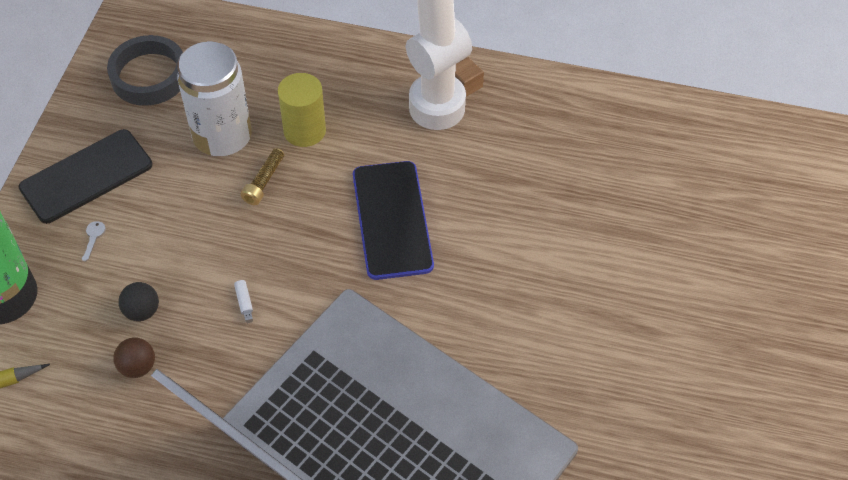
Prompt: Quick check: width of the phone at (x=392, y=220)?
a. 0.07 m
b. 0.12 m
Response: a

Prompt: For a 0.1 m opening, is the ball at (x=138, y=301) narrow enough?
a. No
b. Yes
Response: b

